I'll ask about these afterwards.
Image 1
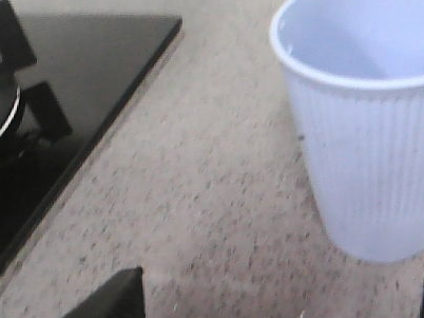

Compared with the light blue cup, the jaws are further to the left in the image.
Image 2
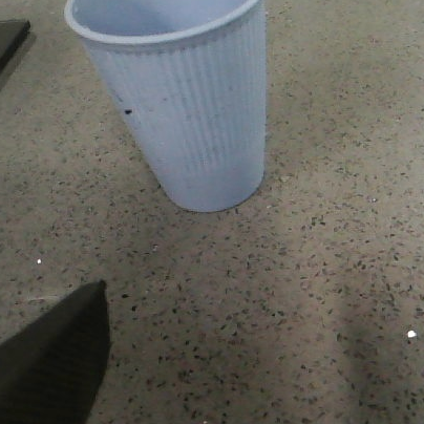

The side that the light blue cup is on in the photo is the left.
